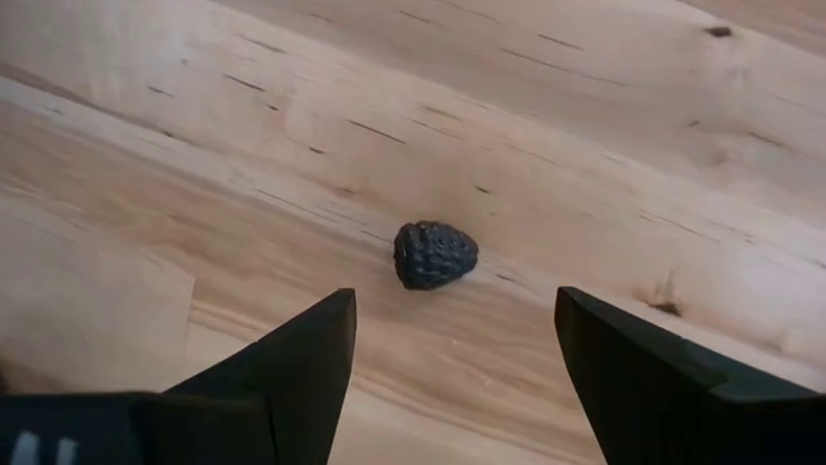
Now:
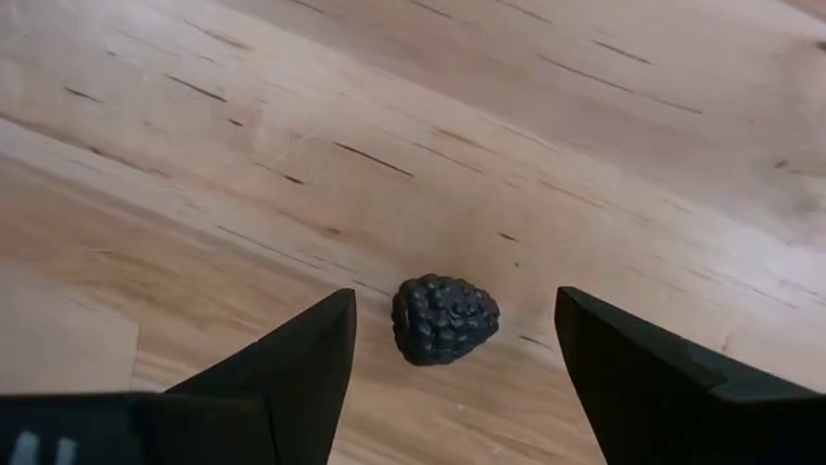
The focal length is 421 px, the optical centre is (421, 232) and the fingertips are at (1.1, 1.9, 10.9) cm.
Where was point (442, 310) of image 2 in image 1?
[430, 241]
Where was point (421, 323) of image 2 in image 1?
[414, 252]
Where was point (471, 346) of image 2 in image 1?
[456, 274]
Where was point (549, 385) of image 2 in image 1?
[524, 318]
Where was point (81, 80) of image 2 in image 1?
[161, 81]
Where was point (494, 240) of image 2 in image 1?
[473, 193]
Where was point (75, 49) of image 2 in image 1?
[157, 59]
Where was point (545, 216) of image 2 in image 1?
[513, 173]
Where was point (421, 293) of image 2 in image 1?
[414, 231]
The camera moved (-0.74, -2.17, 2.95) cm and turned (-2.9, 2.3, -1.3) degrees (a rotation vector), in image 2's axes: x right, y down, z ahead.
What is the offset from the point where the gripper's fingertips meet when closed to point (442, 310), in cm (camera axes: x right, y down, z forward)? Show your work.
Match in image 1: (430, 241)
Lens distortion: small
Without the rotation = (430, 241) rotated by (2.9, -2.3, 1.3) degrees = (413, 220)
Parallax in y = 220 - 310 = -90 px
Pixels from centre = 220 - 232 = -12 px
Depth = (focal length × move down - pixels from centre × move ahead) / parallax = (421 × (-2.17) - (-12) × 2.95) / (-90) = (-913.57 - (-35.4)) / (-90) = -878.17 / (-90) = 9.8 cm
Right of the camera = (x - centre x) × depth / focal length = (442 - 421) × 9.8 / 421 = 0.5 cm
Down from the camera = (y - centre y) × depth / focal length = (310 - 232) × 9.8 / 421 = 1.8 cm
Offset = (right, down, depth) - fingertips = (0.5, 1.8, 9.8) - (1.1, 1.9, 10.9) = (-0.6, -0.1, -1.1) cm
Would the fingertips close on that exact spot? yes
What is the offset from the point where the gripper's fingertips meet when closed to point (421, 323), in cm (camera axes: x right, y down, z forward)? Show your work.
Match in image 1: (414, 252)
Lens distortion: small
Without the rotation = (414, 252) rotated by (2.9, -2.3, 1.3) degrees = (397, 230)
Parallax in y = 230 - 323 = -93 px
Pixels from centre = 230 - 232 = -2 px
Depth = (focal length × move down - pixels from centre × move ahead) / parallax = (421 × (-2.17) - (-2) × 2.95) / (-93) = (-913.57 - (-5.9)) / (-93) = -907.67 / (-93) = 9.8 cm
Right of the camera = (x - centre x) × depth / focal length = (421 - 421) × 9.8 / 421 = 0.0 cm
Down from the camera = (y - centre y) × depth / focal length = (323 - 232) × 9.8 / 421 = 2.1 cm
Offset = (right, down, depth) - fingertips = (0.0, 2.1, 9.8) - (1.1, 1.9, 10.9) = (-1.1, 0.2, -1.1) cm
Would the fingertips close on that exact spot? yes
